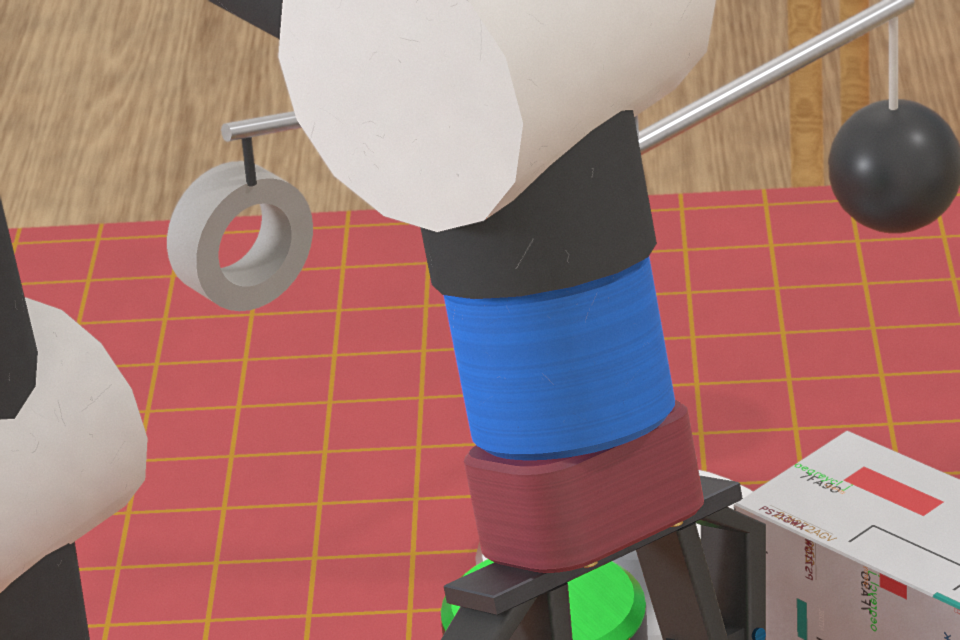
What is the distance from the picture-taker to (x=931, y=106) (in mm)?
3320

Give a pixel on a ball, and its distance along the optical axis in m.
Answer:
(895,166), 1.357 m

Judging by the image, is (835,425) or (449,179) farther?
(835,425)

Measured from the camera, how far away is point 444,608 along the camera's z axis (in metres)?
1.181

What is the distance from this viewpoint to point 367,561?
4.596 feet

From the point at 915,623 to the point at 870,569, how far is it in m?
0.026

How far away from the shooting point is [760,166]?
3.232m

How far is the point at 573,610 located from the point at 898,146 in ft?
0.959

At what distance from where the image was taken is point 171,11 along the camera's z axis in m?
3.641

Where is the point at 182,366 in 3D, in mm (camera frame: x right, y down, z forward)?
(-141, 22, 1552)

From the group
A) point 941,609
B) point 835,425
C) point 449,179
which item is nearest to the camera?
point 449,179

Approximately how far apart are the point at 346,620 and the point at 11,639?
0.862 feet

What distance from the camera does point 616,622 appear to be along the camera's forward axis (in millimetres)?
1162

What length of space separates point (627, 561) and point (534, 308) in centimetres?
46.8

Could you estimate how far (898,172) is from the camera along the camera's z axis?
4.453 feet

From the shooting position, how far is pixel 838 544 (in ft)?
4.100

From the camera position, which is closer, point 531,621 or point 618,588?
point 531,621

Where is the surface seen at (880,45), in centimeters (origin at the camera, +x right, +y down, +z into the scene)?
(42.1, -28.9, 344.9)
